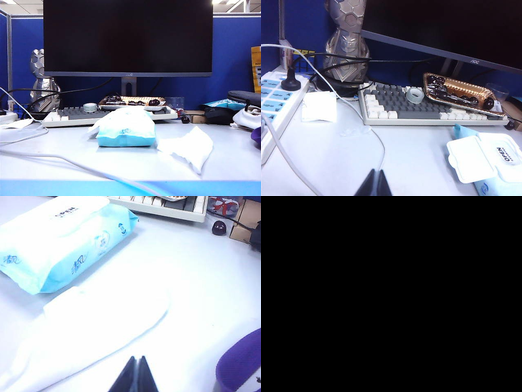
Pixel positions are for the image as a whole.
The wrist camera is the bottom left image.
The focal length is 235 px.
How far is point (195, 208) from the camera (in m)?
0.456
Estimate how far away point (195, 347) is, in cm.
25.6
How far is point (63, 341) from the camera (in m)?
0.233
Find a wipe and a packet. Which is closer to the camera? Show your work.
Wipe: at (88, 329), depth ≈ 24.7 cm
Packet: at (58, 244), depth ≈ 28.0 cm
Compare the depths: 24.7 < 28.0
Closer to the camera: wipe
